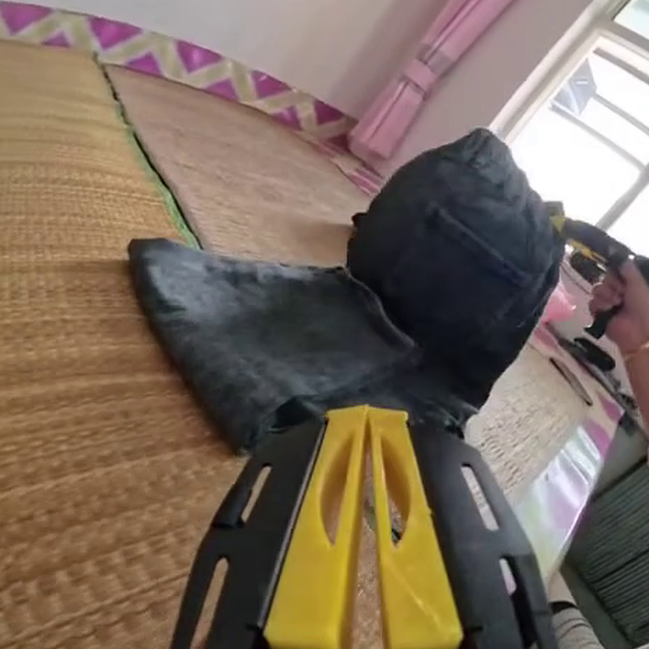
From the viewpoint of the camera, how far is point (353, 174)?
163.8 centimetres

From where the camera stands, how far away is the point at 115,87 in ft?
3.254

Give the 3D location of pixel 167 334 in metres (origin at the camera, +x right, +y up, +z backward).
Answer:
(-0.132, -0.005, -0.321)

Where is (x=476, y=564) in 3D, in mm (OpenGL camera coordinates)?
(29, -45, -63)

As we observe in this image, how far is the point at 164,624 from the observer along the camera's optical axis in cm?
15.5

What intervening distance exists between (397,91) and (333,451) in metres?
2.192

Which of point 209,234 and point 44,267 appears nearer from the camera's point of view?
point 44,267

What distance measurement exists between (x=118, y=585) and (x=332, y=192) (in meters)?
1.128

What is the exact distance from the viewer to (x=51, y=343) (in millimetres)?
257

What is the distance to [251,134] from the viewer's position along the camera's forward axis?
126.2cm

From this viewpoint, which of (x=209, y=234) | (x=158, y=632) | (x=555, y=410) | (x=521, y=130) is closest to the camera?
(x=158, y=632)

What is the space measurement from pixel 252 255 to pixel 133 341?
266 millimetres

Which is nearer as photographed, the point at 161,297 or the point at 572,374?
the point at 161,297

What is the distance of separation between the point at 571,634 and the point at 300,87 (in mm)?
2341

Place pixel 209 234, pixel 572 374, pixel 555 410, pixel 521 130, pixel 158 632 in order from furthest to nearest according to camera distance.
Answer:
pixel 521 130 → pixel 572 374 → pixel 555 410 → pixel 209 234 → pixel 158 632

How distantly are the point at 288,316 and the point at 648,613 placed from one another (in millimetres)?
1870

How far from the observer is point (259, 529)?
0.249 feet

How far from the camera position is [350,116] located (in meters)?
2.186

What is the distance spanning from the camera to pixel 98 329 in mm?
292

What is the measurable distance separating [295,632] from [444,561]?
0.104 ft

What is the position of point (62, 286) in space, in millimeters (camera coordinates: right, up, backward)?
(-226, 42, -306)

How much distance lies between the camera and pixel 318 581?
64mm

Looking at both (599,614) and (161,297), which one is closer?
(161,297)
